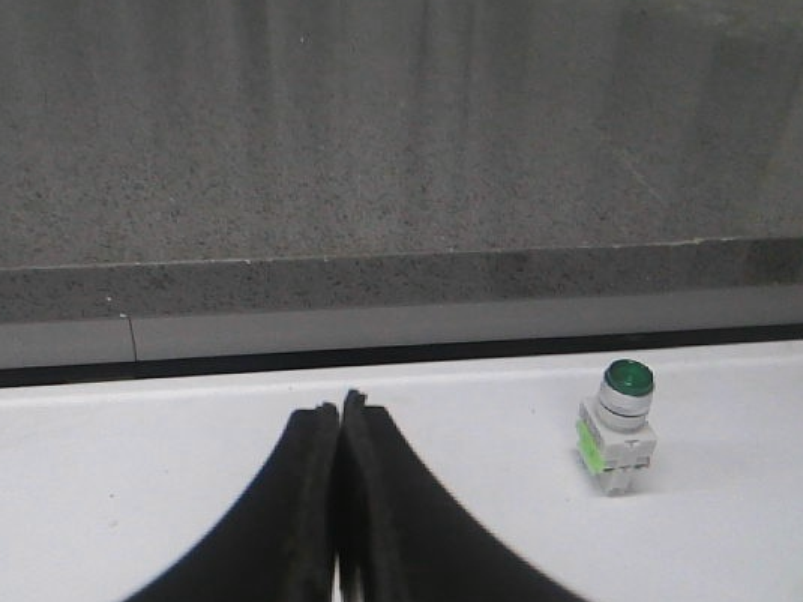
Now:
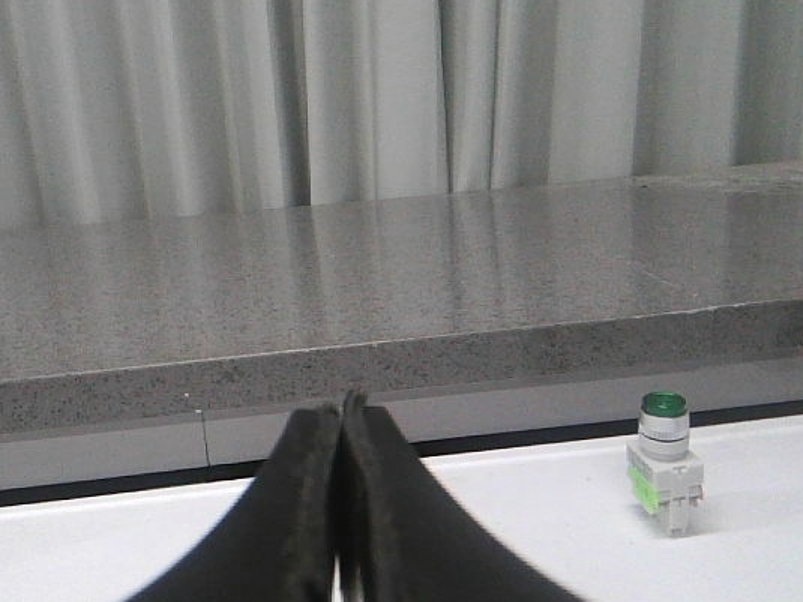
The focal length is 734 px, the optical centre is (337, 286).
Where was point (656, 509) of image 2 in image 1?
[599, 472]
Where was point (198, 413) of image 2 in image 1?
[123, 317]
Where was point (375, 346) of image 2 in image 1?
[326, 260]
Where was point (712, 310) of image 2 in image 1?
[697, 242]
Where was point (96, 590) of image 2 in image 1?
[12, 521]
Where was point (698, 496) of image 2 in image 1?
[644, 464]
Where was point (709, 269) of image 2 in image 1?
[701, 174]
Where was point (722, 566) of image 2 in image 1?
[652, 538]
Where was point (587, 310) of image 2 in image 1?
[564, 228]
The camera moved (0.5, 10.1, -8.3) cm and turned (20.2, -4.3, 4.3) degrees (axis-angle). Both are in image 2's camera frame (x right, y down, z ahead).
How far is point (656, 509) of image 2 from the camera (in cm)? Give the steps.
Match in image 1: (599, 472)
Lens distortion: small
Corrected for the turn = (599, 472) rotated by (-20.2, 4.3, -4.3) degrees = (743, 773)
Shift in y = 773 - 509 = 264 px
Pixels from centre = 773 - 286 = 487 px
Depth = (focal length * move down - pixels from centre * move ahead) / shift = (734 * 10.1 - 487 * (-8.3)) / 264 = (7413.4 - (-4042.1)) / 264 = 11455.5 / 264 = 43.4 cm
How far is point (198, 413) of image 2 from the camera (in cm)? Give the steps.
Match in image 1: (123, 317)
Lens distortion: small
Corrected for the turn = (123, 317) rotated by (-20.2, 4.3, -4.3) degrees = (180, 604)
Shift in y = 604 - 413 = 191 px
Pixels from centre = 604 - 286 = 318 px
Depth = (focal length * move down - pixels from centre * move ahead) / shift = (734 * 10.1 - 318 * (-8.3)) / 191 = (7413.4 - (-2639.4)) / 191 = 10052.8 / 191 = 52.6 cm
